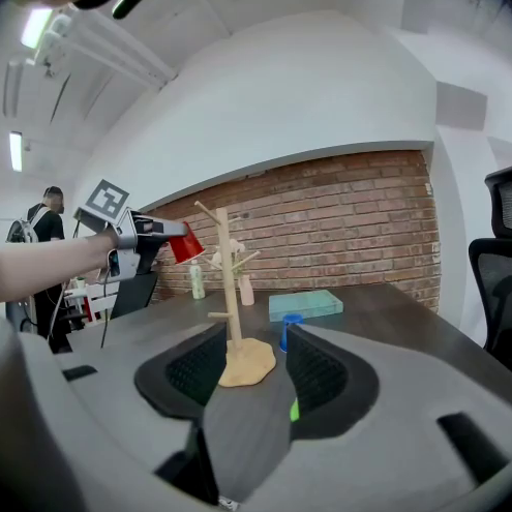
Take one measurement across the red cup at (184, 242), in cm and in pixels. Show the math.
Real size ~ 5.2 cm
Edge pixels: (173, 250), (195, 236)
Size in pixels = sqrt((195 - 173)**2 + (250 - 236)**2) = 26 px
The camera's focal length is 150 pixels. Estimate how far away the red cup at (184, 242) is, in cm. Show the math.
Depth = focal length * real size / size in pixels = 150 * 5.2 / 26 = 30.0 cm
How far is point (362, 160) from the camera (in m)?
0.66
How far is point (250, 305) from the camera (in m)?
0.65
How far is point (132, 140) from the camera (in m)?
1.20
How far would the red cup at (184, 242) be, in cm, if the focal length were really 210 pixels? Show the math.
Depth = focal length * real size / size in pixels = 210 * 5.2 / 26 = 42.0 cm
